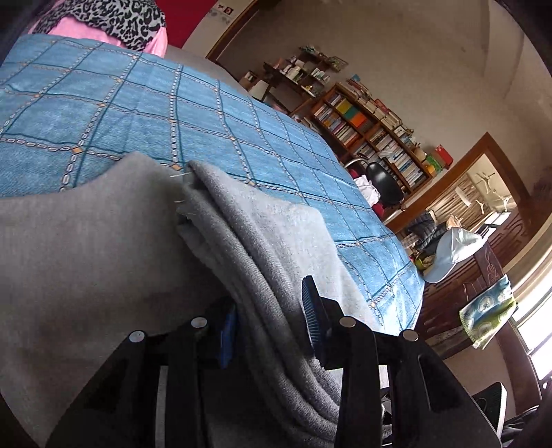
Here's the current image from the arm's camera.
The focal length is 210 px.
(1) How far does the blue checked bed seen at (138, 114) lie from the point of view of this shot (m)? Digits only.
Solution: 0.245
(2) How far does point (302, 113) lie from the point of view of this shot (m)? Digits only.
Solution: 2.500
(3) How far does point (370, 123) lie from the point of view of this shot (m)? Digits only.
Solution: 2.038
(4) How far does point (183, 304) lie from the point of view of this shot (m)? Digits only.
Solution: 0.127
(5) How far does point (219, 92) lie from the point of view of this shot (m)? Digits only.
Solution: 0.497
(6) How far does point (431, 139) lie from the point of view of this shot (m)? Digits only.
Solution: 1.654
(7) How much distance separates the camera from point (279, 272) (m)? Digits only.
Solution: 0.105
